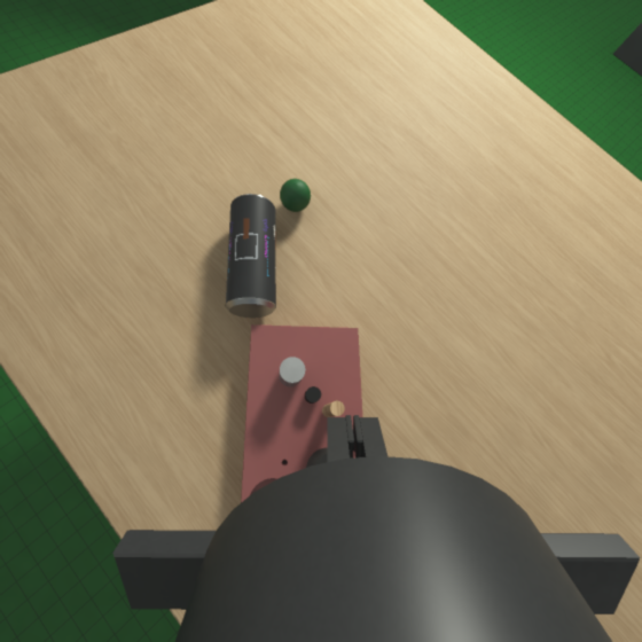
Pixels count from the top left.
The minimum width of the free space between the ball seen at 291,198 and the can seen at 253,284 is 2 cm.
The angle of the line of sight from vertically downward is 20°.
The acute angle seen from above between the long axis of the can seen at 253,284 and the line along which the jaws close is 87°.
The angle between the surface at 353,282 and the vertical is 90°.
